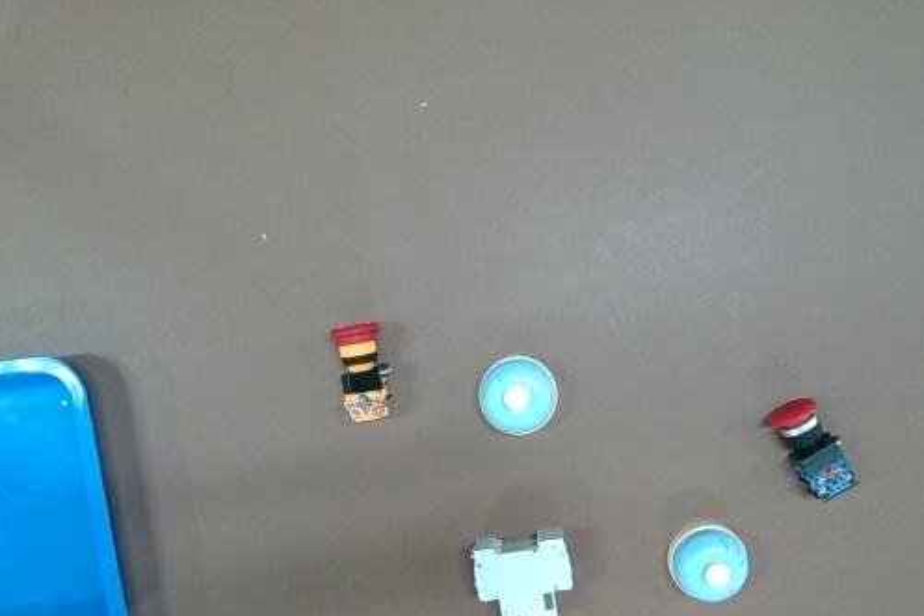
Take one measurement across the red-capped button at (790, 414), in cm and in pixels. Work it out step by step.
Real span ≈ 3.7 cm
Edge pixels: (770, 425), (814, 403)
Span in pixels = √((814 - 770)² + (425 - 403)²) = 49 px
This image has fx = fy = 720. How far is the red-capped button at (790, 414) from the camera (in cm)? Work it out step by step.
Depth = focal length × real span / span in pixels = 720 × 3.7 / 49 = 54.4 cm
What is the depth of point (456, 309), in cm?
58.6
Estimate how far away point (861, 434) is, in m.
0.58
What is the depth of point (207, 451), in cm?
60.6
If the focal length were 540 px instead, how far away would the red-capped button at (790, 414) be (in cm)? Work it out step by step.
Depth = focal length × real span / span in pixels = 540 × 3.7 / 49 = 40.8 cm
